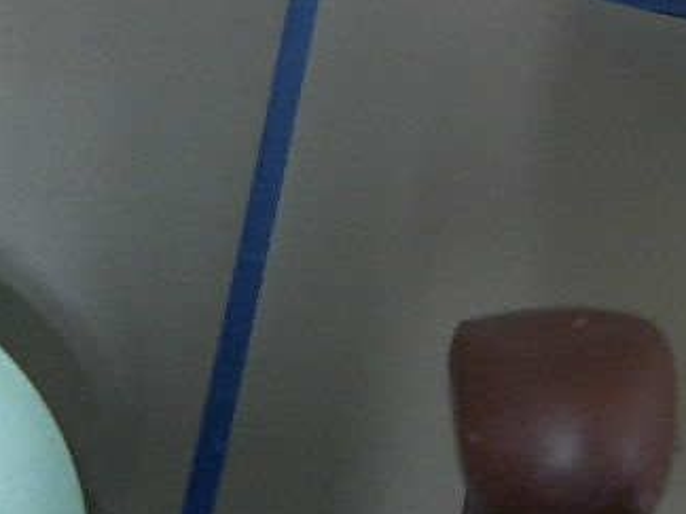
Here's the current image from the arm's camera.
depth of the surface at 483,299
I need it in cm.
The surface at 483,299 sits about 34.7 centimeters away.
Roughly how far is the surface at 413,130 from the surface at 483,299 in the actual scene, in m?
~0.065 meters
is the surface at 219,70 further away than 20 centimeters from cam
Yes
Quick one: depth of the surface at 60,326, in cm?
33.5 centimeters or so.
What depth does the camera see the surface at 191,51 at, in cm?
Somewhere near 32.8 centimeters.
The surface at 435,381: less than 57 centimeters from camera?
Yes
